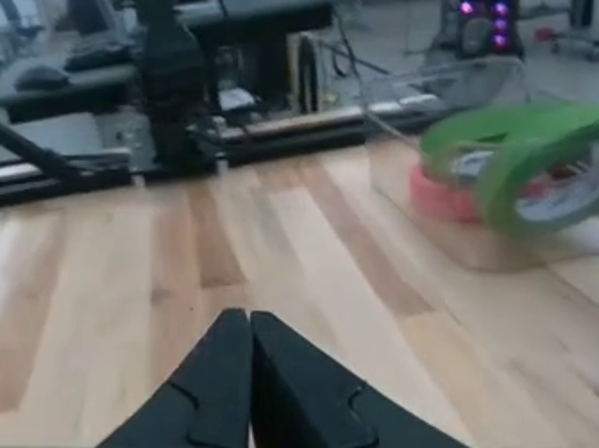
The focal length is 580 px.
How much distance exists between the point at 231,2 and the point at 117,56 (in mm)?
272

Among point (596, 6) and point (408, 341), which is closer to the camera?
point (408, 341)

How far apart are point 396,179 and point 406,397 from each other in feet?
0.885

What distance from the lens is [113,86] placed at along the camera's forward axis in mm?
1103

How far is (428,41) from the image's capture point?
5251 mm

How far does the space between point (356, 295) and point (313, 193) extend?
8.24 inches

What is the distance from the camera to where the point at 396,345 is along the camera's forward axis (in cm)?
40.1

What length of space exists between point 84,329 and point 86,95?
2.554ft

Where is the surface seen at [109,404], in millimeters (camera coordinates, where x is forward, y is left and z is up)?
(359, 122, -117)

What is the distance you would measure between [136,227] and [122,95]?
59.8 centimetres

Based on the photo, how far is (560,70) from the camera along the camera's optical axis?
4.354 m

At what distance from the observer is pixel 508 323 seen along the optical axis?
16.35 inches

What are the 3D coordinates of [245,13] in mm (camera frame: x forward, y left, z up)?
(1147, 108, 414)

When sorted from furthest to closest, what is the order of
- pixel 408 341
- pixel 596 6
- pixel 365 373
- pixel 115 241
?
1. pixel 596 6
2. pixel 115 241
3. pixel 408 341
4. pixel 365 373

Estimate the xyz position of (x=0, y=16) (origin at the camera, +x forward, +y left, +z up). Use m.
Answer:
(4.291, 2.355, 1.656)

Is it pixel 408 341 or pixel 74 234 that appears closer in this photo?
pixel 408 341

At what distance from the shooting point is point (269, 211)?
0.617 metres

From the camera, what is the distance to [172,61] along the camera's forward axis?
66.4cm

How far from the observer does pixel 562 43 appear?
496.2 cm

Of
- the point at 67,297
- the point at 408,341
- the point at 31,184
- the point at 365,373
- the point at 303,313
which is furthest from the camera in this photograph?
the point at 31,184

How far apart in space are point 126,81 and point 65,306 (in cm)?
74.3

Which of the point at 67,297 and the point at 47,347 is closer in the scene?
the point at 47,347

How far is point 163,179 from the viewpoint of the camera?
0.731 metres
